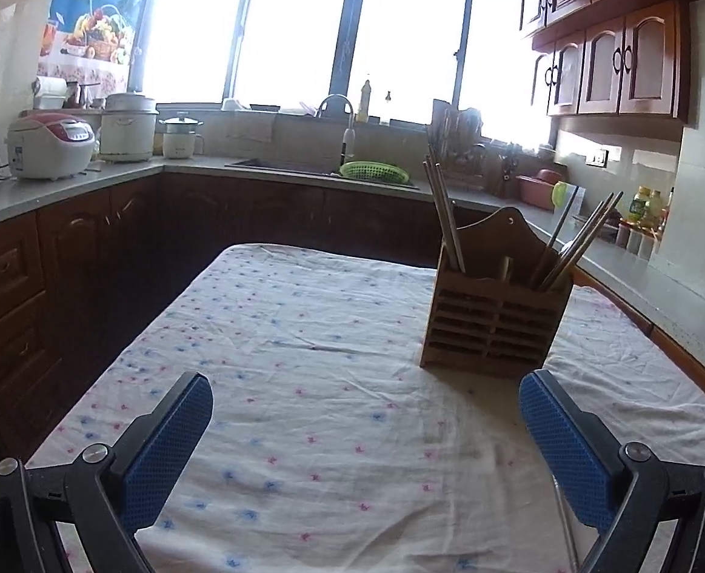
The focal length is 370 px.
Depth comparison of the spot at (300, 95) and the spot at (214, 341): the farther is the spot at (300, 95).
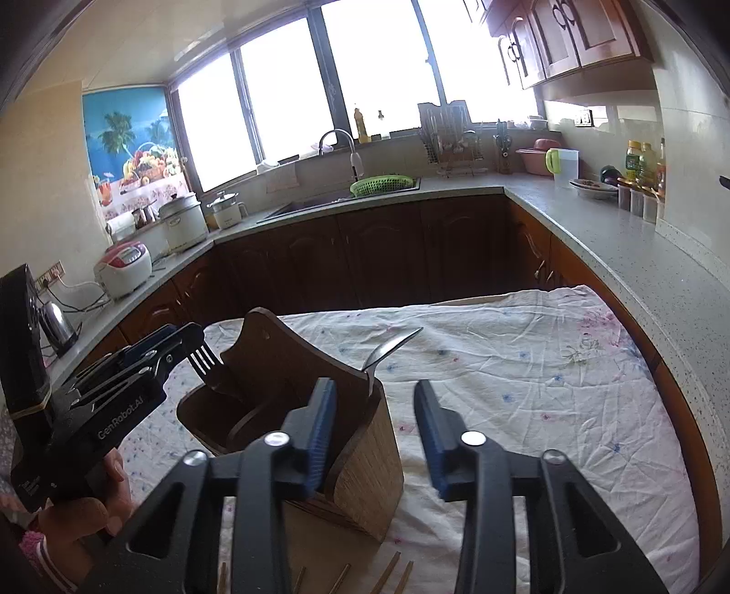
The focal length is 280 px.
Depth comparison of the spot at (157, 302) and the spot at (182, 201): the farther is the spot at (182, 201).
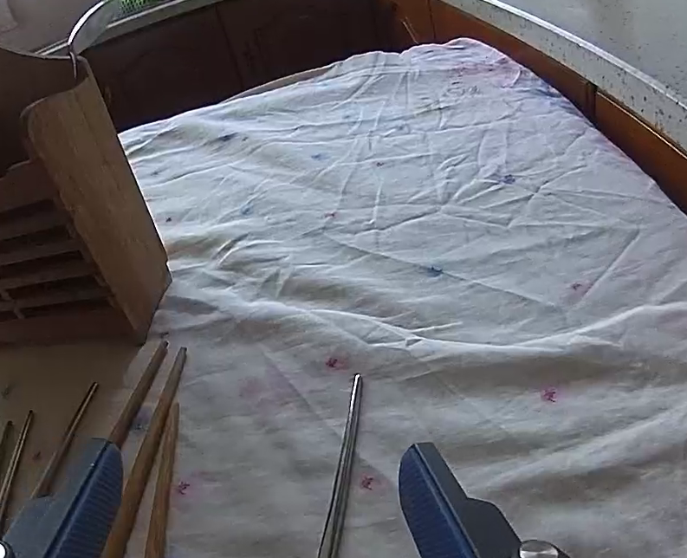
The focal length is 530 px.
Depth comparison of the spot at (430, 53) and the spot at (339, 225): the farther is the spot at (430, 53).
